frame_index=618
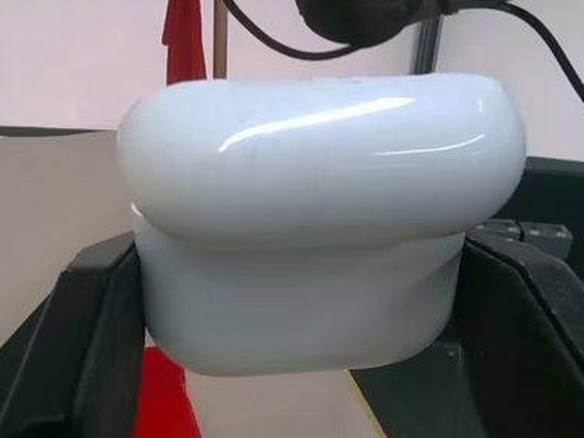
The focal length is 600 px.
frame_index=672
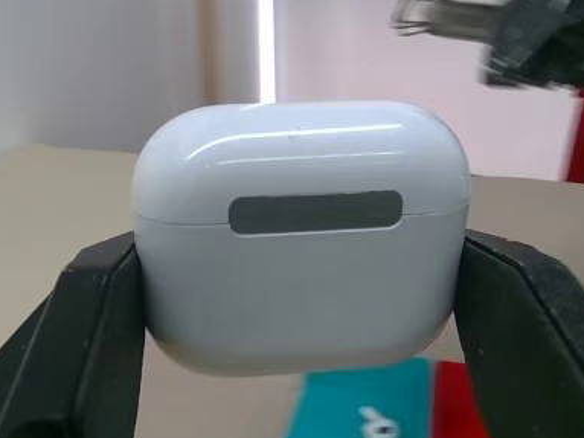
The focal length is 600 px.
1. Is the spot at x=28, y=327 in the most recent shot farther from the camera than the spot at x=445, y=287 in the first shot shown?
No.
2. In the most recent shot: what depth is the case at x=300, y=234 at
8.5 cm.
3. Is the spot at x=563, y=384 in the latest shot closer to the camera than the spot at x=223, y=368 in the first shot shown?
Yes.
